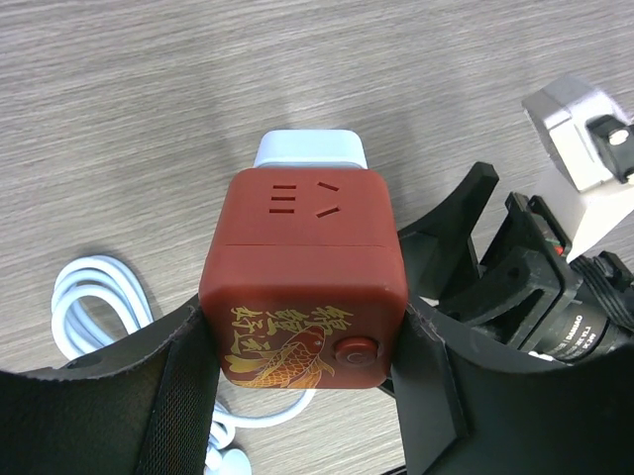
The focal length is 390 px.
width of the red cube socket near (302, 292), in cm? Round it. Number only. 6
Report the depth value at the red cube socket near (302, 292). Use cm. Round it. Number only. 10
